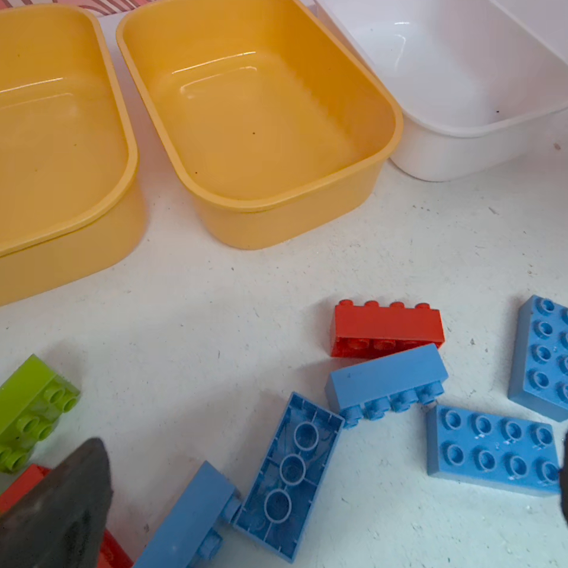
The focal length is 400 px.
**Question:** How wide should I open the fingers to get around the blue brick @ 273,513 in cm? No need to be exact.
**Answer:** 3

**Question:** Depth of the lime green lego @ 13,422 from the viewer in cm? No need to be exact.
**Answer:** 20

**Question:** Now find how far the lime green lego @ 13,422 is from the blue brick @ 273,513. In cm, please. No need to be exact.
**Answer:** 14

